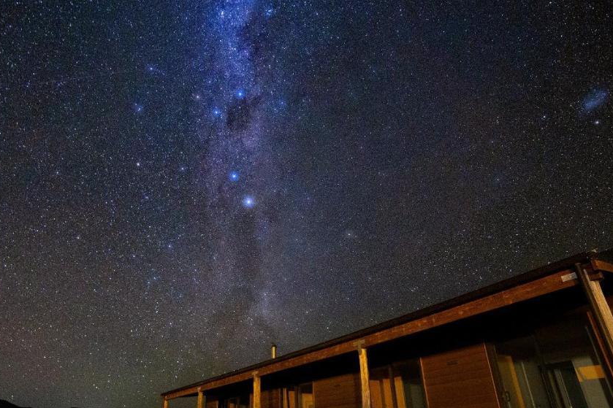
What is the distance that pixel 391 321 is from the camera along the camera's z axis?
8431 millimetres

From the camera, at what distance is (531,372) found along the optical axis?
30.9 ft

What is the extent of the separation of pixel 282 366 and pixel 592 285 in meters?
8.26

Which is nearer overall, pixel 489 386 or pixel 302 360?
pixel 489 386

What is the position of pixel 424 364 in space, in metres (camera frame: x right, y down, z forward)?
(2.84, 4.05, 9.27)

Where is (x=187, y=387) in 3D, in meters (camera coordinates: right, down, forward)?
(-5.74, 8.91, 16.40)

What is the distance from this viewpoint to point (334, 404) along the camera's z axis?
37.2 ft

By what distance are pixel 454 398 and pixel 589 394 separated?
3.33 m

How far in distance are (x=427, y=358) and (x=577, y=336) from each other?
309 centimetres

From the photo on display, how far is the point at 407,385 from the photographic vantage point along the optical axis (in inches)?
478

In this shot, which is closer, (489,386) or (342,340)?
(489,386)

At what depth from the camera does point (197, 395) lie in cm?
1594

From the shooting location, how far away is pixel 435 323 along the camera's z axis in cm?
767

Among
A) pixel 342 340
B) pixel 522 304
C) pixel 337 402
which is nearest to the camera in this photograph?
pixel 522 304

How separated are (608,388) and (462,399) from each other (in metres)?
3.19

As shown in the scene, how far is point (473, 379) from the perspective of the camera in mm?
8279

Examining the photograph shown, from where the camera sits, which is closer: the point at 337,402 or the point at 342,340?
the point at 342,340

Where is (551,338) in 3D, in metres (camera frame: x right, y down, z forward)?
(5.23, 3.03, 8.62)

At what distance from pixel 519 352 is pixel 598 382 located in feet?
5.48

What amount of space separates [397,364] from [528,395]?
3030mm

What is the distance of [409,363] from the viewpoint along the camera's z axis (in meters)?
10.2

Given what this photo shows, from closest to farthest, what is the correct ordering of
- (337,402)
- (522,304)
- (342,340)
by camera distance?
(522,304)
(342,340)
(337,402)

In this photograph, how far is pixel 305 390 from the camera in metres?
13.4
